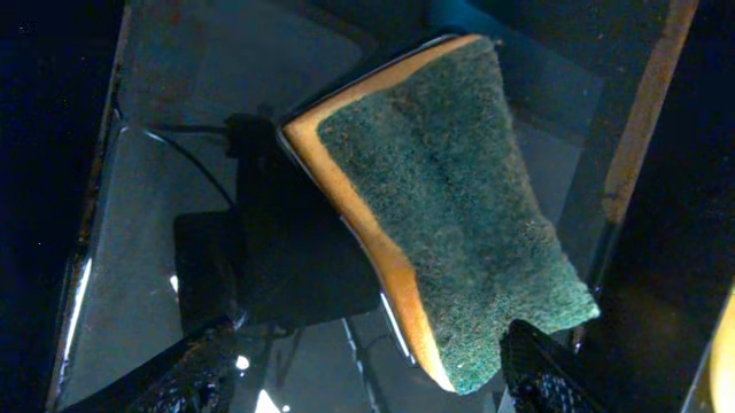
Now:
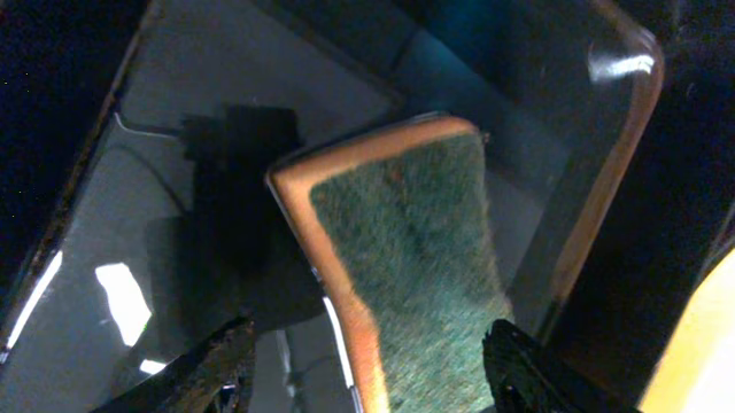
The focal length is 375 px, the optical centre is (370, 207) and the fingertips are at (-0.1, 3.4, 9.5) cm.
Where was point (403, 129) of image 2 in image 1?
[408, 57]
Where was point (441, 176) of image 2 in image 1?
[455, 93]
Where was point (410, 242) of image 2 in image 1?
[433, 171]
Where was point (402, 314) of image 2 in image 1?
[435, 247]
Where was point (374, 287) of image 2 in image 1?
[400, 221]
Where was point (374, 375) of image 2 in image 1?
[417, 315]
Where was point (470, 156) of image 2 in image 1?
[483, 67]
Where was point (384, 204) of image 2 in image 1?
[397, 133]
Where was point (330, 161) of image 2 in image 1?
[336, 98]
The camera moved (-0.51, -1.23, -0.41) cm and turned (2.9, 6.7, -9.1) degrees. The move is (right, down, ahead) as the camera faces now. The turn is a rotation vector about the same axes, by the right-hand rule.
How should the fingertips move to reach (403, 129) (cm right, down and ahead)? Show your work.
In image 1: (408, 57)
Lens distortion: small
With the camera's turn undone = (408, 57) rotated by (-2.9, -6.7, 9.1) degrees = (385, 84)
Disparity in y = 84 - 129 = -45 px
Pixels from centre = 84 - 207 = -123 px
Depth = (focal length * move down - pixels from centre * move ahead) / disparity = (375 * (-1.23) - (-123) * (-0.41)) / (-45) = (-461.25 - 50.43) / (-45) = -511.68 / (-45) = 11.4 cm
Right of the camera = (x - centre x) * depth / focal length = (403 - 370) * 11.4 / 375 = 1.0 cm
Down from the camera = (y - centre y) * depth / focal length = (129 - 207) * 11.4 / 375 = -2.4 cm
Offset = (right, down, depth) - fingertips = (1.0, -2.4, 11.4) - (-0.1, 3.4, 9.5) = (1.1, -5.8, 1.9) cm
Between the fingers? no
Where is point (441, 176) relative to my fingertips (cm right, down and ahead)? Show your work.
In image 1: (455, 93)
Lens distortion: small
With the camera's turn undone = (455, 93) rotated by (-2.9, -6.7, 9.1) degrees = (424, 126)
Disparity in y = 126 - 176 = -50 px
Pixels from centre = 126 - 207 = -81 px
Depth = (focal length * move down - pixels from centre * move ahead) / disparity = (375 * (-1.23) - (-81) * (-0.41)) / (-50) = (-461.25 - 33.21) / (-50) = -494.46 / (-50) = 9.9 cm
Right of the camera = (x - centre x) * depth / focal length = (441 - 370) * 9.9 / 375 = 1.9 cm
Down from the camera = (y - centre y) * depth / focal length = (176 - 207) * 9.9 / 375 = -0.8 cm
Offset = (right, down, depth) - fingertips = (1.9, -0.8, 9.9) - (-0.1, 3.4, 9.5) = (2.0, -4.2, 0.4) cm
Between the fingers? no
